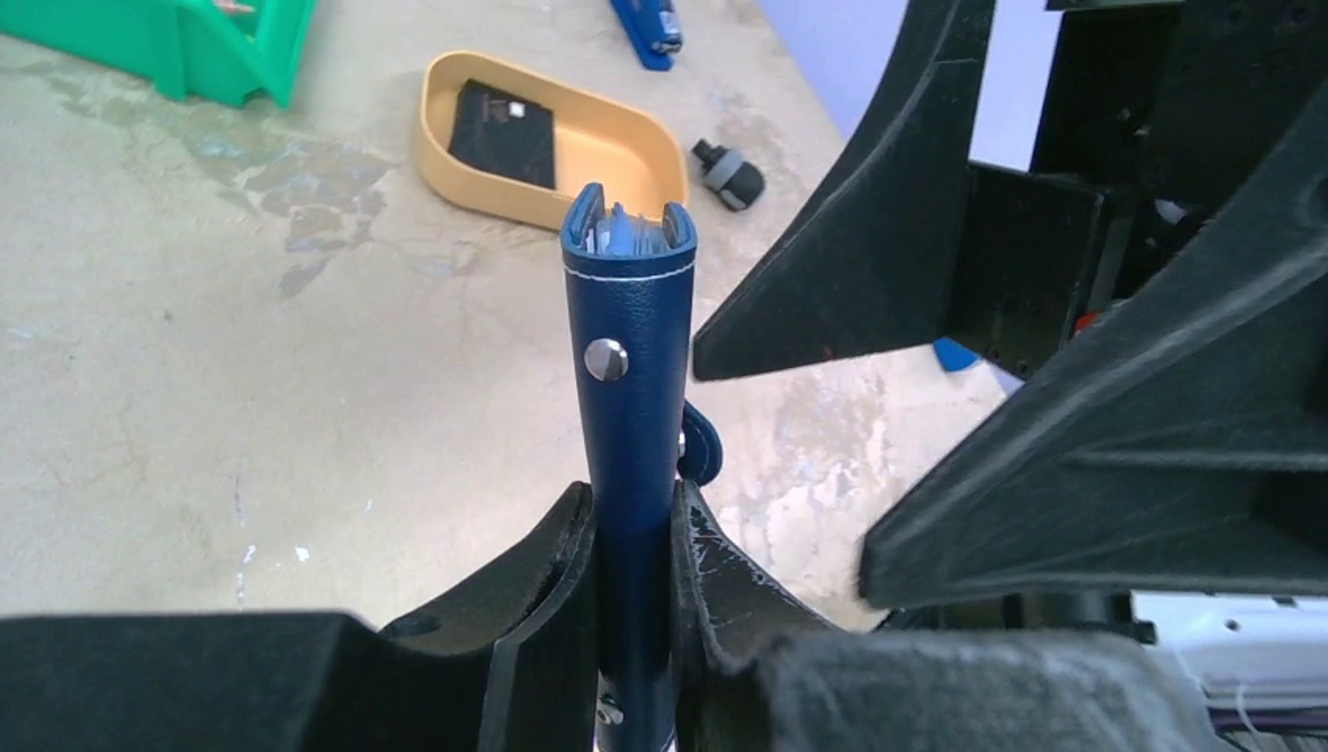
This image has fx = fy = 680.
**depth check: the green bin vs the tan tray, which is farther**
the tan tray

**Next: overall length of the tan tray.**
approximately 189 mm

